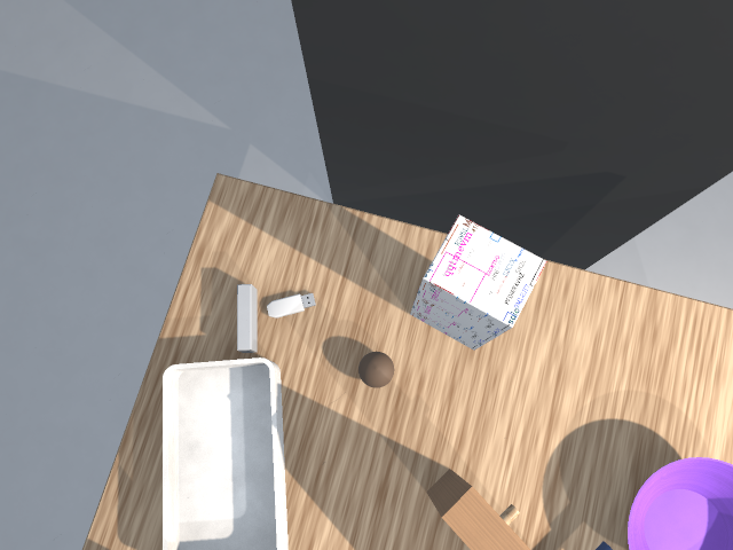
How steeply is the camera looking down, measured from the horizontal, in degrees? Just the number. 77
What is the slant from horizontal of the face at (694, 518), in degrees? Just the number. 0
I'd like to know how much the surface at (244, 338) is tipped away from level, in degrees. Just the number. 1
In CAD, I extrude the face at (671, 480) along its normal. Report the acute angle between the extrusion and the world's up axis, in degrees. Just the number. 52
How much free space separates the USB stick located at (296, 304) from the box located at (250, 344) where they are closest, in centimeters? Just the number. 1.0
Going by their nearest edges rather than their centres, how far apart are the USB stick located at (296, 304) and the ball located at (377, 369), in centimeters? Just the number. 7.0
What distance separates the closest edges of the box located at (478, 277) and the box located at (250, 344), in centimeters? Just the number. 14.8
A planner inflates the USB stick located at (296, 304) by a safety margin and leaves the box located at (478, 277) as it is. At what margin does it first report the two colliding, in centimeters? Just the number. 9.1
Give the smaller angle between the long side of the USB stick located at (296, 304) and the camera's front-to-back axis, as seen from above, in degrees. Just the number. 79
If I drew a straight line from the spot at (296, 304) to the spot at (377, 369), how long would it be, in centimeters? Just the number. 10.4
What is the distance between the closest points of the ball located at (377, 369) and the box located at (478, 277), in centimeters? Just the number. 4.6
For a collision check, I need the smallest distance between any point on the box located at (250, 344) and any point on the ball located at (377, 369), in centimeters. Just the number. 9.9
